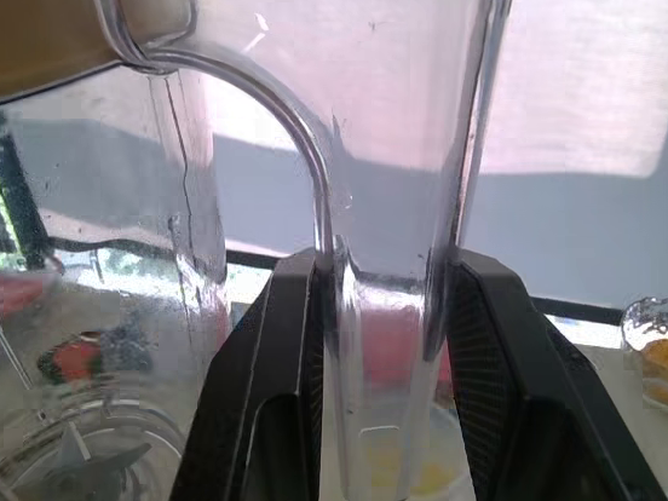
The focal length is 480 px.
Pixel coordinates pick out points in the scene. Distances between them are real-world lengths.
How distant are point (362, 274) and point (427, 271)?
11 millimetres

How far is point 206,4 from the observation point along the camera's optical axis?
0.069 meters

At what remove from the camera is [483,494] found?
7.4 cm

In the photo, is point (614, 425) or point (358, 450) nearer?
point (614, 425)

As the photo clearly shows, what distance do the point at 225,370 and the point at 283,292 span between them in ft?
0.053

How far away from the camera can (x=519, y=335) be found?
66mm

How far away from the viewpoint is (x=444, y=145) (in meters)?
0.086

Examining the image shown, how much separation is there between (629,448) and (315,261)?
4.9 centimetres

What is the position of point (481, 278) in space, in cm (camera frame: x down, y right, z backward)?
(0.4, 2.3, -7.5)

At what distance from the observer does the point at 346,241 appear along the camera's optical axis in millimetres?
81

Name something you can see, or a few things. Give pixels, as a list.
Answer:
- blender jar (393, 186)

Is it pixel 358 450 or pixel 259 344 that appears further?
pixel 358 450

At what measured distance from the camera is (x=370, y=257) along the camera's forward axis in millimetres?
80

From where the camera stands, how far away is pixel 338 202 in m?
0.082

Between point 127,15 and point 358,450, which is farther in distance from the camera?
point 358,450

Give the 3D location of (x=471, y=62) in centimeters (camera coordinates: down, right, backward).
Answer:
(-3.4, 2.5, -8.4)

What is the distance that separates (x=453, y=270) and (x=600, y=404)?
29 mm

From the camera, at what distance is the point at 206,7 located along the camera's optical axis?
6.9 cm
